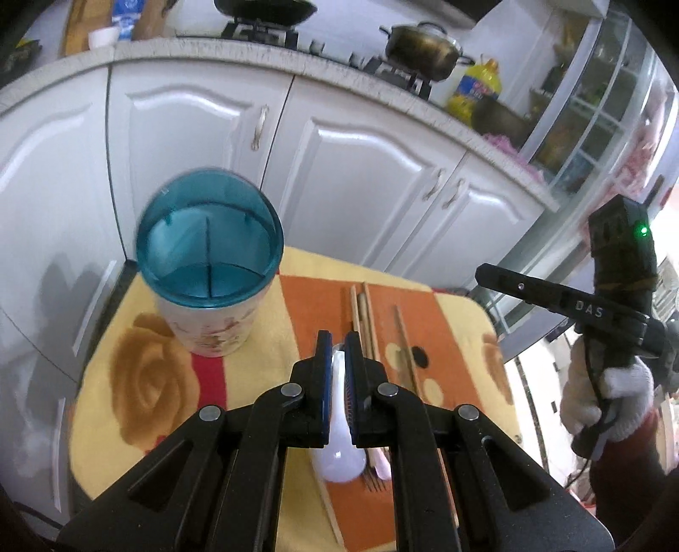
depth of the flowery cloth at (x=140, y=382)
Roughly is fine. Spell it out. -> Nineteen centimetres
Is the surface at (x=383, y=402) located more distant from the camera compared to the surface at (x=184, y=288)? -> No
Is the surface at (x=237, y=273) more than 30 centimetres from where the picture was taken? -> No
Which one's further back, the surface at (x=146, y=384) or the surface at (x=270, y=92)? -> The surface at (x=270, y=92)
How far from the camera would you say the surface at (x=446, y=67) is? Roughly is fine. Spell it out. -> Fifty-four centimetres
